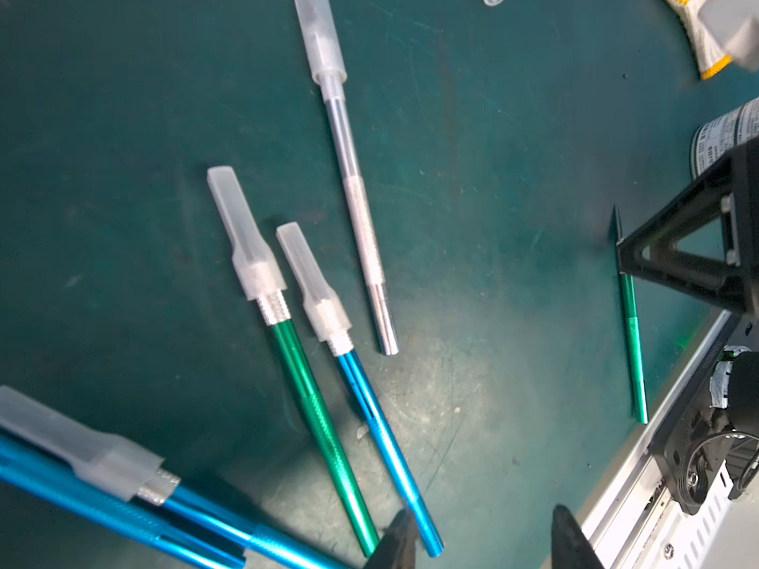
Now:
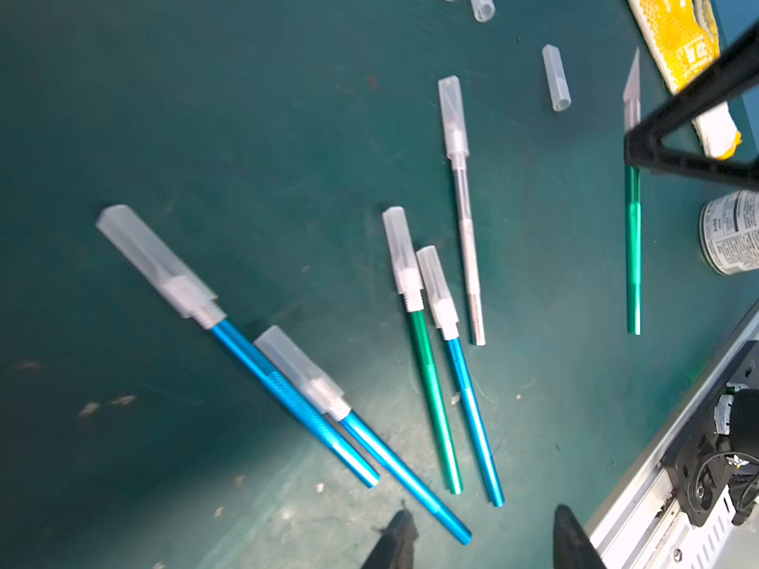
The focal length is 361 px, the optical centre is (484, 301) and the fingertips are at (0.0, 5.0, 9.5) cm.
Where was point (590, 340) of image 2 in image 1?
[553, 320]
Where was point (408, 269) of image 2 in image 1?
[254, 263]
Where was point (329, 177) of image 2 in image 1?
[98, 128]
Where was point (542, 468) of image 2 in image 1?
[498, 492]
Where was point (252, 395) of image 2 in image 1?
out of view
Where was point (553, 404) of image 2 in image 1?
[508, 409]
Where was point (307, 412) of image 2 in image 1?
[101, 504]
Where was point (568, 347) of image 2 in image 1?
[523, 334]
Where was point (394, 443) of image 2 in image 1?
[269, 508]
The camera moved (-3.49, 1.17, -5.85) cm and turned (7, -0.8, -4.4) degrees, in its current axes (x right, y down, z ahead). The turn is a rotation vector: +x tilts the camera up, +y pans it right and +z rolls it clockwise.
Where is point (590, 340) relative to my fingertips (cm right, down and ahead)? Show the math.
Same point in image 1: (553, 320)
Lens distortion: small
Corrected for the turn = (553, 320) rotated by (-7, 0.8, 4.4) degrees = (556, 370)
Disparity in x = 556 − 590 = -34 px
Pixels from centre = 556 − 484 = 72 px
Depth = (focal length × move right − pixels from centre × move ahead) ÷ disparity = (361 × (-3.49) − 72 × (-5.85)) ÷ (-34) = (-1259.89 − (-421.2)) ÷ (-34) = -838.69 ÷ (-34) = 24.7 cm
Right of the camera ≈ 7.3 cm
Down from the camera ≈ 2.5 cm
From the fingertips = (right, down, depth) − fingertips = (7.3, 2.5, 24.7) − (0.0, 5.0, 9.5) = (7.3, -2.5, 15.2) cm
Between the fingers? no
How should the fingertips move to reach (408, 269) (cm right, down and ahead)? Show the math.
Same point in image 1: (254, 263)
Lens distortion: small
Corrected for the turn = (254, 263) rotated by (-7, 0.8, 4.4) degrees = (265, 290)
Disparity in x = 265 − 408 = -143 px
Pixels from centre = 265 − 484 = -219 px
Depth = (focal length × move right − pixels from centre × move ahead) ÷ disparity = (361 × (-3.49) − (-219) × (-5.85)) ÷ (-143) = (-1259.89 − 1281.15) ÷ (-143) = -2541.04 ÷ (-143) = 17.8 cm
Right of the camera = (x − centre x) × depth ÷ focal length = (408 − 484) × 17.8 ÷ 361 = -3.7 cm
Down from the camera = (y − centre y) × depth ÷ focal length = (269 − 301) × 17.8 ÷ 361 = -1.6 cm
From the fingertips = (right, down, depth) − fingertips = (-3.7, -1.6, 17.8) − (0.0, 5.0, 9.5) = (-3.7, -6.6, 8.3) cm
Between the fingers? no
